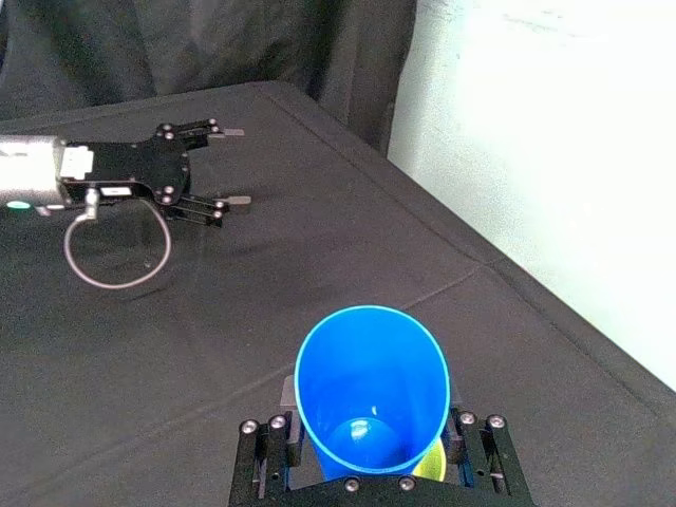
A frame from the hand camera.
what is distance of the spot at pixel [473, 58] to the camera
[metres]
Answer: 0.756
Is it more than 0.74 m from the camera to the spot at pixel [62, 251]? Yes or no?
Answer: no
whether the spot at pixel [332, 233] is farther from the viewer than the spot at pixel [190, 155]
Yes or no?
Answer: no
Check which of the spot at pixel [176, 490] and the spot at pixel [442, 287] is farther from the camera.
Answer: spot at pixel [442, 287]
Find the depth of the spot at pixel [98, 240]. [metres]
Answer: 0.459
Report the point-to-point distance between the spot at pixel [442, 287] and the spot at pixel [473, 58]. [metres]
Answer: 0.526
